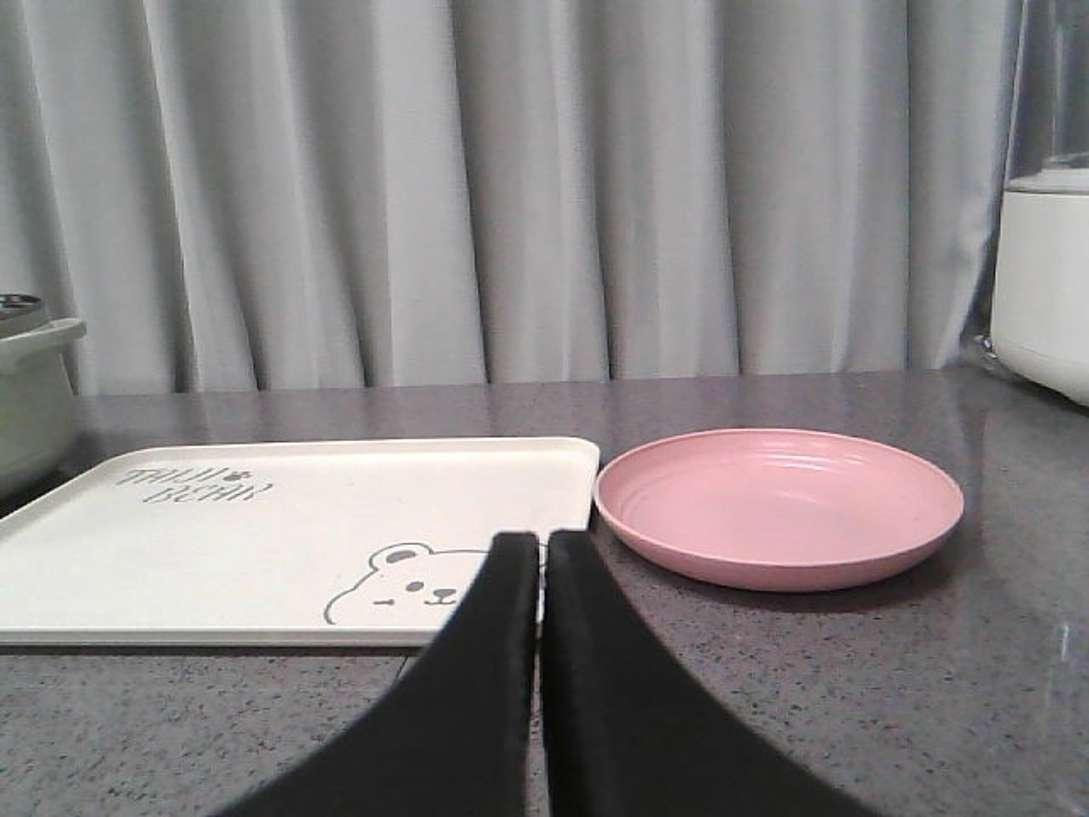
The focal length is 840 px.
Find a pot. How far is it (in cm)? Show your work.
Pixel: (36, 392)
Opposite edges: (42, 303), (42, 475)
Apparent size = 475 − 303 = 172 px
Actual size ≈ 12.7 cm
Depth = focal length × actual size ÷ apparent size = 840 × 12.7 ÷ 172 = 62.0 cm
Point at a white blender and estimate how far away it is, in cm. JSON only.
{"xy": [1042, 271], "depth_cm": 65.8}
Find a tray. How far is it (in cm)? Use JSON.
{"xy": [266, 543], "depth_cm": 51.1}
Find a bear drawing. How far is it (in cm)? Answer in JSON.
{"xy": [414, 582], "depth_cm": 44.9}
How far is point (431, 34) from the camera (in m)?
0.782
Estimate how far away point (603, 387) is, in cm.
83.2
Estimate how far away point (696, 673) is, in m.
0.361
